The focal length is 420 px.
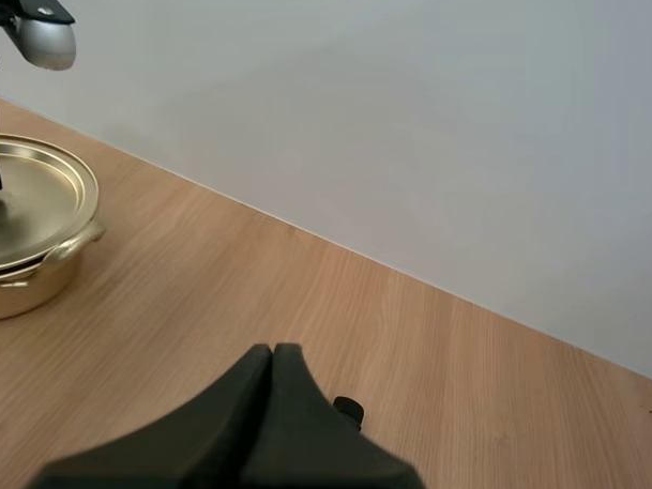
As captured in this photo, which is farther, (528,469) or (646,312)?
(646,312)

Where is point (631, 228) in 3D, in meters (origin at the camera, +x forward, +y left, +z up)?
(0.401, -0.296, 0.016)

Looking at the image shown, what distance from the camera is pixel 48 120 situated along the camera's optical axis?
1.768 feet

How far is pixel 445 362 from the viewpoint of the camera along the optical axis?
43.0 cm

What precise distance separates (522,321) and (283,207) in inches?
12.79

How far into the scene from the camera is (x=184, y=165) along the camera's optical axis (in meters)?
0.518

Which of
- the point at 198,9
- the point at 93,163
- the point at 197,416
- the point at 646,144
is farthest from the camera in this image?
the point at 93,163

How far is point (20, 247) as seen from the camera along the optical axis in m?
0.306

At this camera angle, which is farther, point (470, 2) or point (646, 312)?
point (646, 312)

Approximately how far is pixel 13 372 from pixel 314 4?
38.6cm

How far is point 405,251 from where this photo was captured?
496 mm

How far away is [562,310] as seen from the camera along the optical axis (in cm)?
47.9

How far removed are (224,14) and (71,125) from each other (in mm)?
283

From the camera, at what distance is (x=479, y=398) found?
407 mm

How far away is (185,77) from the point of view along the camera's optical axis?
447mm

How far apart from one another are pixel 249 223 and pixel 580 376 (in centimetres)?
42.2

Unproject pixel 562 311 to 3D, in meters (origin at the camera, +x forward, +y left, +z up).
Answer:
(0.480, -0.275, -0.078)

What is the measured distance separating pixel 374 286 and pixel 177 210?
0.246m

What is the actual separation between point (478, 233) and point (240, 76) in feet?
0.993

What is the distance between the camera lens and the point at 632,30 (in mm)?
316

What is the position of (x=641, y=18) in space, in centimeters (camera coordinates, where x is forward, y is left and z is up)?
(31.1, -23.6, 16.9)

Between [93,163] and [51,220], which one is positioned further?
[93,163]

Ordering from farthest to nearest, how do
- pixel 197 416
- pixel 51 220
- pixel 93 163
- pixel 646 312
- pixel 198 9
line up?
pixel 93 163 → pixel 646 312 → pixel 198 9 → pixel 51 220 → pixel 197 416
